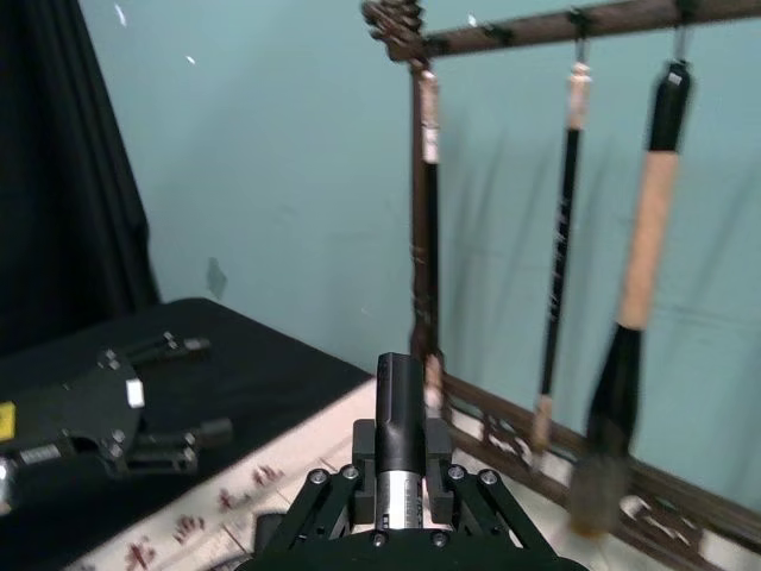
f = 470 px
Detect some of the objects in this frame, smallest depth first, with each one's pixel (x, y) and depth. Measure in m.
- large calligraphy brush: [599, 481]; 0.248 m
- black curtain: [74, 233]; 0.868 m

